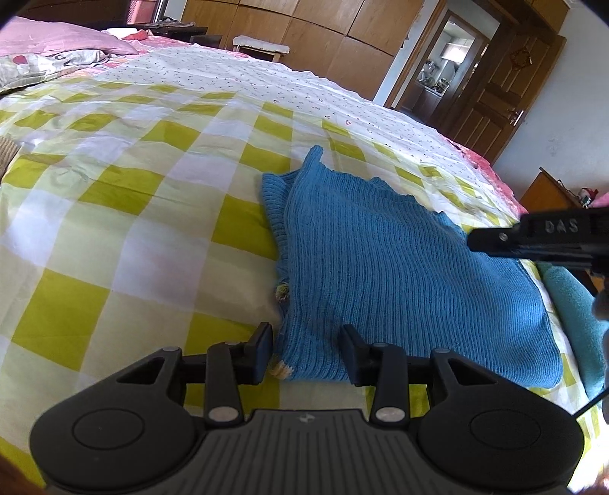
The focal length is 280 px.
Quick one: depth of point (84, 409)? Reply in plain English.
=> Point (84, 409) sits about 4.9 centimeters away.
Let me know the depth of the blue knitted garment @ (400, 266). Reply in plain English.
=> It's 21.7 centimeters away.
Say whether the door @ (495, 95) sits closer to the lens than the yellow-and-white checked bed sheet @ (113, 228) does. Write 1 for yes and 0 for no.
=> 0
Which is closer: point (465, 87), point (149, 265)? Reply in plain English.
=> It's point (149, 265).
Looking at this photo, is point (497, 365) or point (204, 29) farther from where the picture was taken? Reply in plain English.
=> It would be point (204, 29).
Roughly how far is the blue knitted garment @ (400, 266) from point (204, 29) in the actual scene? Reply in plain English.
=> Around 177.6 centimeters, point to point.
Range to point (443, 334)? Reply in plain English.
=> I'd estimate 18.0 centimeters.
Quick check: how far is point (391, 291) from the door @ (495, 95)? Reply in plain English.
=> I get 299.6 centimeters.
